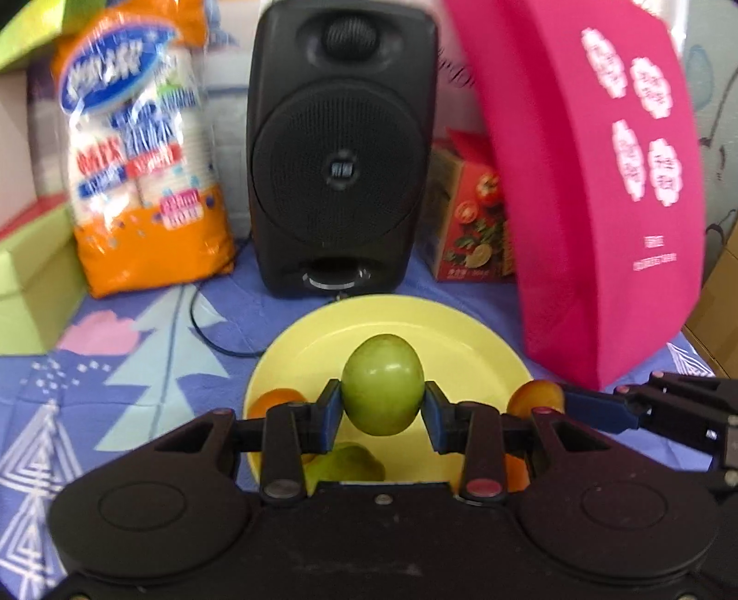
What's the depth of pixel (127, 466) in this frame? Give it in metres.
0.054 metres

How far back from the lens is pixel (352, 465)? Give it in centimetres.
14.9 centimetres

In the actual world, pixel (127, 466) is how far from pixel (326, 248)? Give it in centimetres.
20.4 centimetres

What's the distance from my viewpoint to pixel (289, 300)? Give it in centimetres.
27.0 centimetres

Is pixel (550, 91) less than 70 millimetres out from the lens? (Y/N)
N

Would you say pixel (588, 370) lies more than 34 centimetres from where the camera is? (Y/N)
N

